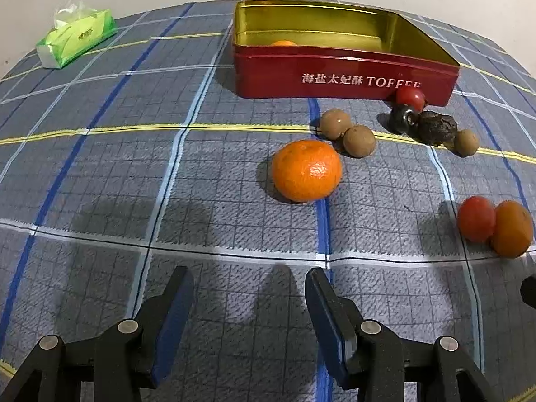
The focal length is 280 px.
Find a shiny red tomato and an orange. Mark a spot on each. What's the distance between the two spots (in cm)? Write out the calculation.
Shiny red tomato: pixel (408, 95), depth ≈ 21.2 cm
Orange: pixel (307, 167), depth ≈ 15.2 cm
Offset across the image ≈ 13.7 cm
Depth offset = 21.2 - 15.2 = 6.0 cm
Total distance = √(offset across the image² + depth offset²) = √(13.7² + 6.0²) = 15.0 cm
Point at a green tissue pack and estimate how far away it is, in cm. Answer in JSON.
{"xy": [79, 28], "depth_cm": 33.9}
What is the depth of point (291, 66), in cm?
21.5
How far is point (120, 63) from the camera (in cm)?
31.8
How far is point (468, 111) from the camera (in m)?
0.237
